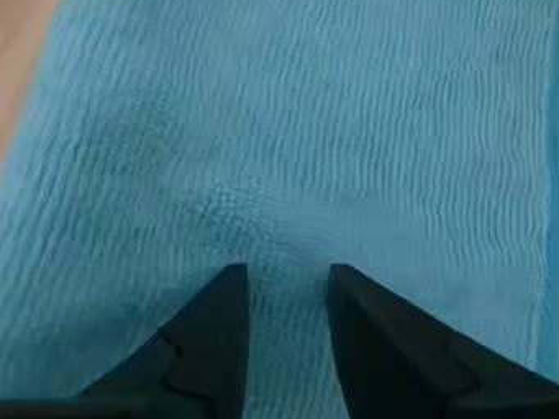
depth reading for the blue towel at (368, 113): 14 cm
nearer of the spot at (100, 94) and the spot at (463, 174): the spot at (100, 94)
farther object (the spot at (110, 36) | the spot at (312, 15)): the spot at (312, 15)
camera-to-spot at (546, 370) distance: 14 cm
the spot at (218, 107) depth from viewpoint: 12 cm
